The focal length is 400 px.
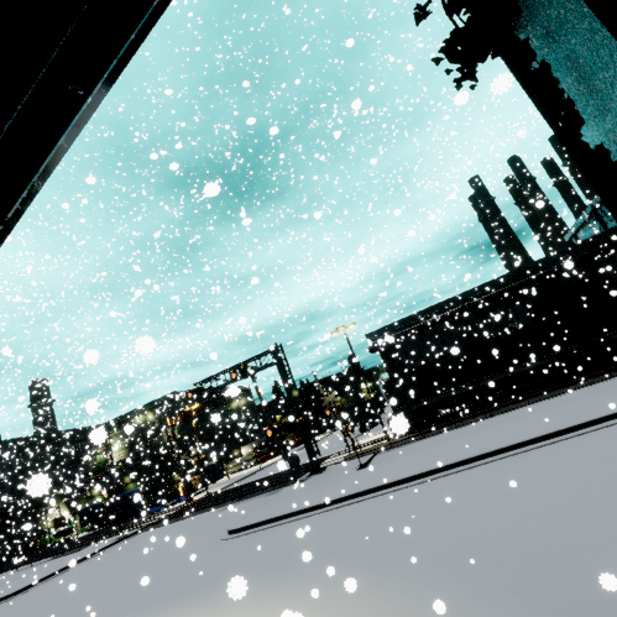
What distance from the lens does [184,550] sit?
59.5ft

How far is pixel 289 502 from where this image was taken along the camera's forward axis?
62.6ft

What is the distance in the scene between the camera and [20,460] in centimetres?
5272

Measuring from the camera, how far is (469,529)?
9180mm

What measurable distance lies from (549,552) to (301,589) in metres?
5.27

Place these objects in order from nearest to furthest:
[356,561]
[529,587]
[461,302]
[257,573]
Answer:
[529,587] < [356,561] < [257,573] < [461,302]

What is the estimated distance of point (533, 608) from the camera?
5724 mm

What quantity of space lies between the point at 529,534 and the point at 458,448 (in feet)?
32.5

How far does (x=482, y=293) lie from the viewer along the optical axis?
46050 millimetres

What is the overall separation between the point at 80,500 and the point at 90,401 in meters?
65.0

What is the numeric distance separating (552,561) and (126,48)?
30.1ft

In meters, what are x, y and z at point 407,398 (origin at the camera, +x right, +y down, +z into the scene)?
(7.35, 6.84, 30.58)

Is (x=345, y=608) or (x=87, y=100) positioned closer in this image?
(x=87, y=100)

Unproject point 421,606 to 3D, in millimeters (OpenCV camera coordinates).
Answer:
(1827, 4922, 6744)

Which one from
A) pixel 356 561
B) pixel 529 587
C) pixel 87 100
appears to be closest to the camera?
pixel 87 100

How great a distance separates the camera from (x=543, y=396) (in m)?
23.6

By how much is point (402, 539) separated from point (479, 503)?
228 centimetres

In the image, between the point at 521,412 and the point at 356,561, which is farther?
the point at 521,412

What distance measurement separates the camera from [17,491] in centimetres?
5063

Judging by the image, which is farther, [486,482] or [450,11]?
[486,482]

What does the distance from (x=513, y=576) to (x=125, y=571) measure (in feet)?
60.4

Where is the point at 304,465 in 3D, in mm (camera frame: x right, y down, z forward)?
(-464, 13690, 34741)

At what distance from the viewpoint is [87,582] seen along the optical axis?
18.9 m
